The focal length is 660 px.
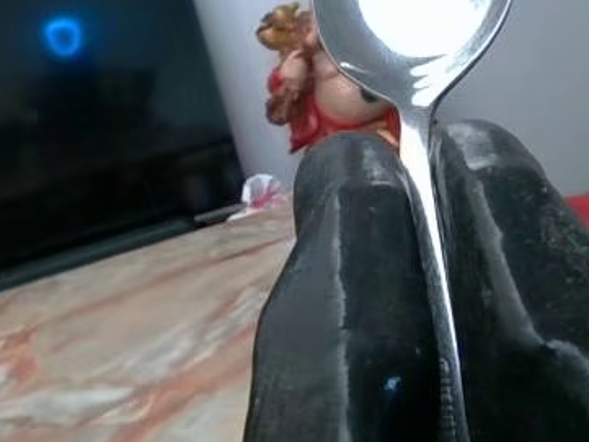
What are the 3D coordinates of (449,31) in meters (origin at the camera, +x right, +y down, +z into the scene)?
(0.025, -0.031, 0.104)

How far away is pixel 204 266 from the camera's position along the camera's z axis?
2.452 feet

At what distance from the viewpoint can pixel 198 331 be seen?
0.57 m

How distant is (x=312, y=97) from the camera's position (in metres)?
1.24

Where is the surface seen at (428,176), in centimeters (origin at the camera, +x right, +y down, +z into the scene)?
(1.9, -0.6, 9.0)

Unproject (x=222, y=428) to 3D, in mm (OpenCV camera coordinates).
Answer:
(-45, 130, 427)

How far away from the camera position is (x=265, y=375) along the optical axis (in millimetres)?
64

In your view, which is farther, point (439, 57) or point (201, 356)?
point (201, 356)

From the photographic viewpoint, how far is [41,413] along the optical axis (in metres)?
0.52

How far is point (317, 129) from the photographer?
126.2 centimetres

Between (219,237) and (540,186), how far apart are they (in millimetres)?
785

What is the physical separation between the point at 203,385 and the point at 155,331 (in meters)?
0.13

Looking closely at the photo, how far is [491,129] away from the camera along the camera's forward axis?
0.284 feet

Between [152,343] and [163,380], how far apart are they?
75mm

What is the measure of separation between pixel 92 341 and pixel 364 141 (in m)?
0.58

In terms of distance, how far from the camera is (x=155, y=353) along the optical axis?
1.836 feet

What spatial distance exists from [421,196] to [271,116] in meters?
1.15

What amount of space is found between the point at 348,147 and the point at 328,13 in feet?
0.13

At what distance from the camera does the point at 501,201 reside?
2.66 inches
